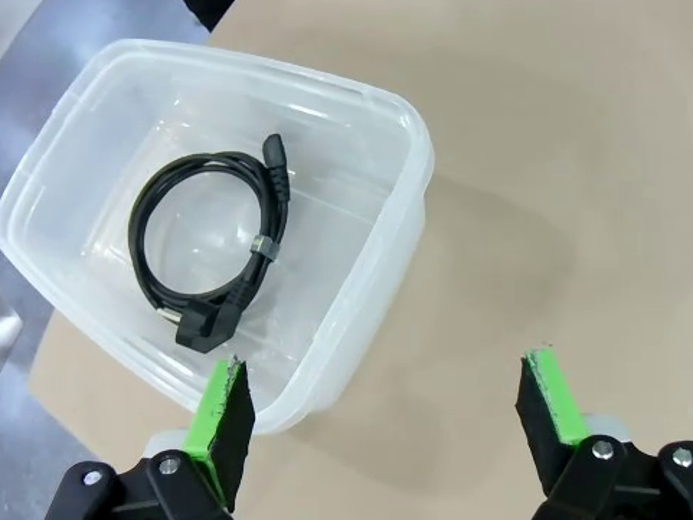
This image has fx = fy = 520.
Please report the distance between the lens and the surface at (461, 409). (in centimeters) 33.3 centimeters
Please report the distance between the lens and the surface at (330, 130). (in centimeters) 35.7 centimeters
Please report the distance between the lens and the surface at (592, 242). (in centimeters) 34.4 centimeters
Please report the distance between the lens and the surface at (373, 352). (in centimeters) 36.5 centimeters
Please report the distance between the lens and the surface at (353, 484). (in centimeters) 33.7 centimeters
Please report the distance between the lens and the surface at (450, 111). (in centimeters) 41.4 centimeters
